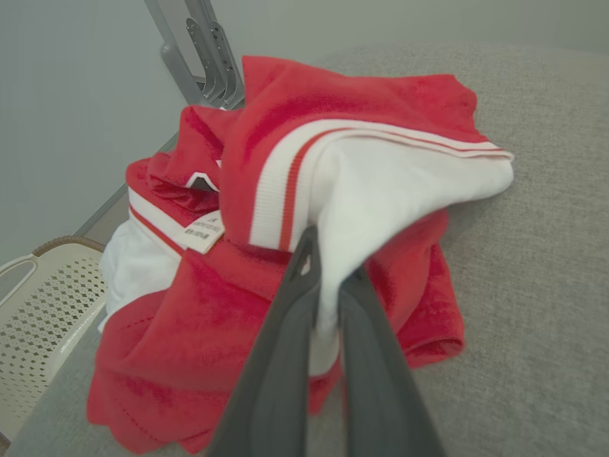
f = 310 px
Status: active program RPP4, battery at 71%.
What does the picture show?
A gripper is pinching a crumpled red and white garment on a grey fabric surface, beside a cream perforated basket.
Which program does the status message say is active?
RPP4
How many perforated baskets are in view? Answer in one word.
One
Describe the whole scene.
A crumpled red and white piece of clothing lies on a grey fabric surface, with part of its white cloth held between dark gripper fingers. A cream perforated basket is partly visible at the left edge. Behind the surface is a plain pale grey background with a slotted metal piece near the top.
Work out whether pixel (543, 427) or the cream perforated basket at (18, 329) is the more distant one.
the cream perforated basket at (18, 329)
